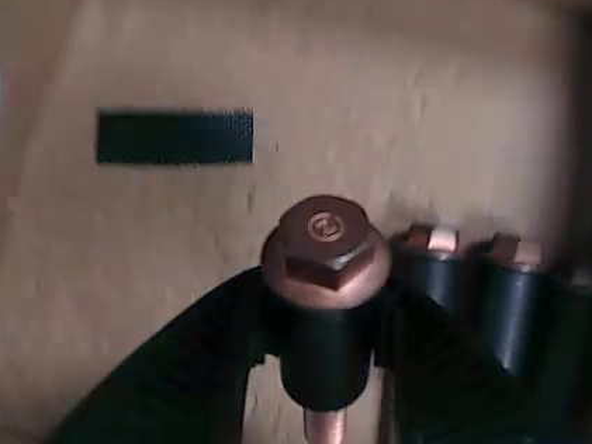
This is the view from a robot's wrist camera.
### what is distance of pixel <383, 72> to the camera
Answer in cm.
21.8 centimeters

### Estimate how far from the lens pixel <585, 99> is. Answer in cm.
21.2 centimeters

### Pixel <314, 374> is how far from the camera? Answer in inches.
5.1 inches

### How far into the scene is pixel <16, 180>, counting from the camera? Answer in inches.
8.4 inches

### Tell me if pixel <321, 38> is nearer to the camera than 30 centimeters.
Yes

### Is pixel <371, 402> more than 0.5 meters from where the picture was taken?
No

